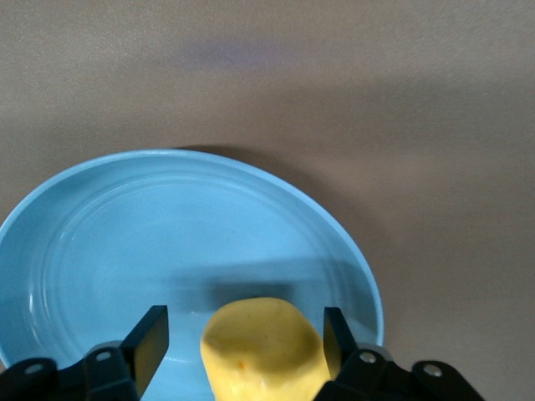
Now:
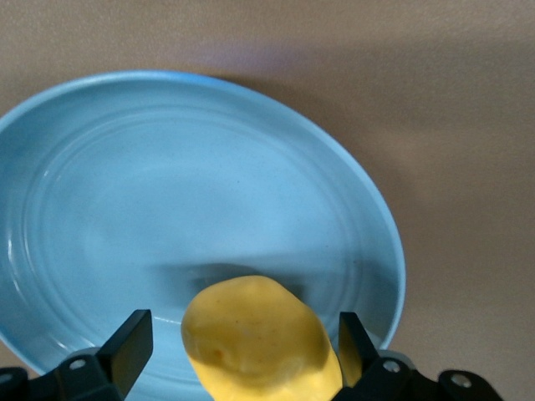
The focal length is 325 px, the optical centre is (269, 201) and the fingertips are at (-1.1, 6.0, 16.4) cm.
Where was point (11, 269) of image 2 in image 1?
[31, 319]
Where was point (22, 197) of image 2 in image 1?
[42, 256]
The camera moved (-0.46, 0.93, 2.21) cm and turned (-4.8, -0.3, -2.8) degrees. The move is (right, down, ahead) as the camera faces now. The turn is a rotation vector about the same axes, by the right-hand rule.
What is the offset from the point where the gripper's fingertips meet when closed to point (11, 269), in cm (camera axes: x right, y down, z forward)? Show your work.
In image 1: (31, 319)
Lens distortion: small
Without the rotation = (31, 319) rotated by (4.8, 0.3, 2.8) degrees = (35, 277)
Parallax in x = 35 − 11 = 24 px
Pixels from centre = 35 − 269 = -234 px
Depth = (focal length × move right − pixels from centre × move ahead) / parallax = (325 × (-0.46) − (-234) × 2.21) / 24 = (-149.5 − (-517.14)) / 24 = 367.64 / 24 = 15.3 cm
Right of the camera ≈ -12.3 cm
Down from the camera ≈ 3.2 cm
Offset = (right, down, depth) − fingertips = (-12.3, 3.2, 15.3) − (-1.1, 6.0, 16.4) = (-11.2, -2.8, -1.1) cm
If I closed now, would that point be between the fingertips? no
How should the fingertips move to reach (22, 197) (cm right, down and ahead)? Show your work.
In image 1: (42, 256)
Lens distortion: small
Without the rotation = (42, 256) rotated by (4.8, 0.3, 2.8) degrees = (45, 217)
Parallax in x = 45 − 22 = 23 px
Pixels from centre = 45 − 269 = -224 px
Depth = (focal length × move right − pixels from centre × move ahead) / parallax = (325 × (-0.46) − (-224) × 2.21) / 23 = (-149.5 − (-495.04)) / 23 = 345.54 / 23 = 15.0 cm
Right of the camera ≈ -11.6 cm
Down from the camera ≈ -0.2 cm
Offset = (right, down, depth) − fingertips = (-11.6, -0.2, 15.0) − (-1.1, 6.0, 16.4) = (-10.5, -6.2, -1.4) cm
If I closed now, would that point be between the fingertips? no
